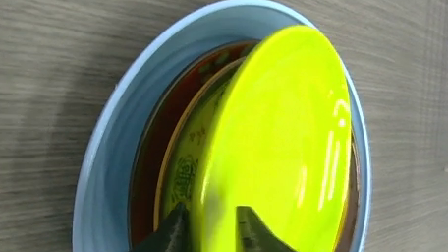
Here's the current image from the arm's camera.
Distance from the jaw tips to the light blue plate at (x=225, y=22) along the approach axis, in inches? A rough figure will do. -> 3 inches
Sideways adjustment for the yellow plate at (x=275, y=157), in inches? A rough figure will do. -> Right by 1 inch
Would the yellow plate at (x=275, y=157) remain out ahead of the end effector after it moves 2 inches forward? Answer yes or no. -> No
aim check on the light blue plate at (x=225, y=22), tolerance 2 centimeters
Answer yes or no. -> No
